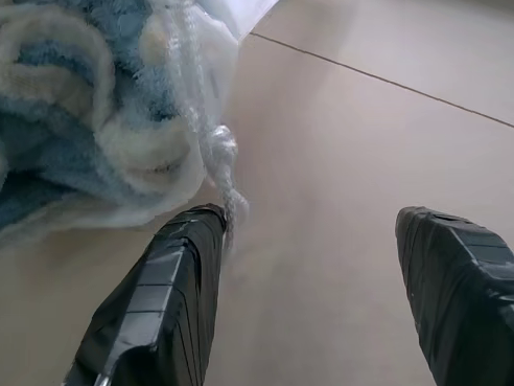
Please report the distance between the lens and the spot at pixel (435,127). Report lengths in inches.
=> 7.3 inches
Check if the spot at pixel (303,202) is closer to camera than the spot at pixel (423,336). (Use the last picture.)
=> nope
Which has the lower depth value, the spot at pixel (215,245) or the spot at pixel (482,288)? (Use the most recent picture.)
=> the spot at pixel (482,288)
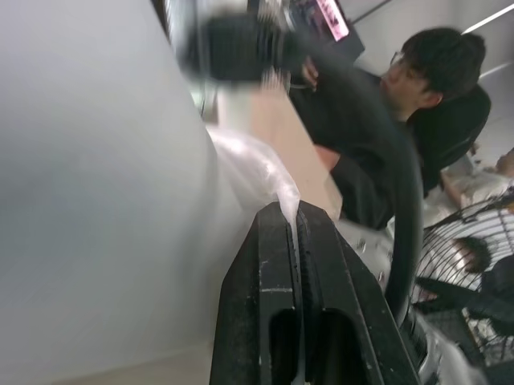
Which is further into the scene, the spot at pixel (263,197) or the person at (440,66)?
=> the person at (440,66)
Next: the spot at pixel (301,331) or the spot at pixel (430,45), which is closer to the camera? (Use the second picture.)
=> the spot at pixel (301,331)
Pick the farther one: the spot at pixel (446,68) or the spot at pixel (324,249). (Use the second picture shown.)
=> the spot at pixel (446,68)
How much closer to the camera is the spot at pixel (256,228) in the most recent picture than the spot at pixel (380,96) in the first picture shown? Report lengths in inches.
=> 4.7 inches
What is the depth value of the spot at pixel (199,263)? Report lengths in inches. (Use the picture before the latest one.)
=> 2.9 inches
